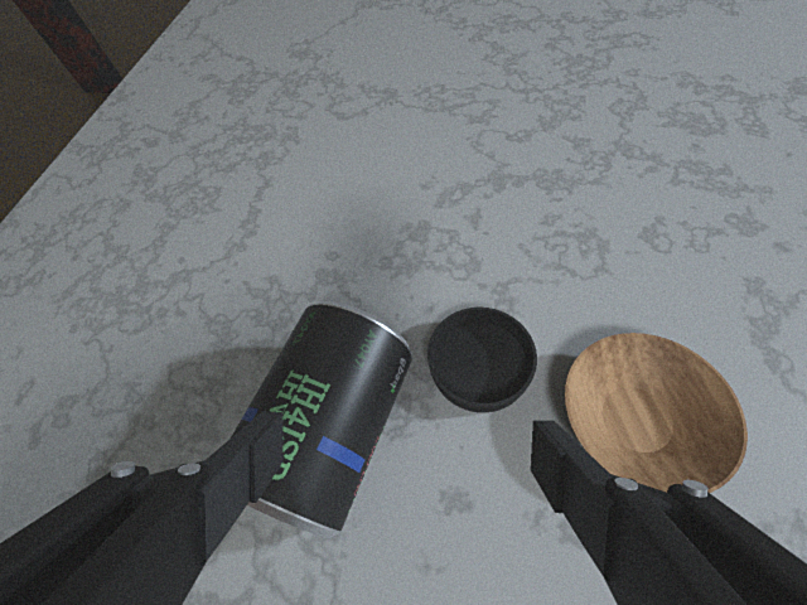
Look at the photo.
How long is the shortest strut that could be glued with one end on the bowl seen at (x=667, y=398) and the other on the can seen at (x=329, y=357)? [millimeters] Approx. 92 millimeters.
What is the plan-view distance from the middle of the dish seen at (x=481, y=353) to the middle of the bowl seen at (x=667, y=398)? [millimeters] Approx. 100 millimeters.
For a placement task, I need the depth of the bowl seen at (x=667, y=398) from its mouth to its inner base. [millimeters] Approx. 23 millimeters.
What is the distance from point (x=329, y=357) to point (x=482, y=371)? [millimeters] Approx. 112 millimeters.
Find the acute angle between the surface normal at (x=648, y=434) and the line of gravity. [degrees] Approx. 0 deg.
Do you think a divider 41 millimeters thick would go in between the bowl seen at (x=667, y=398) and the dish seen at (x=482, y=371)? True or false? False.
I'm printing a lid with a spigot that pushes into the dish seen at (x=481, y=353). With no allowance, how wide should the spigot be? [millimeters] Approx. 66 millimeters.
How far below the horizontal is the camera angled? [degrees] Approx. 58 deg.
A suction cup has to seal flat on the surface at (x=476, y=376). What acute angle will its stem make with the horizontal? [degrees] Approx. 90 deg.
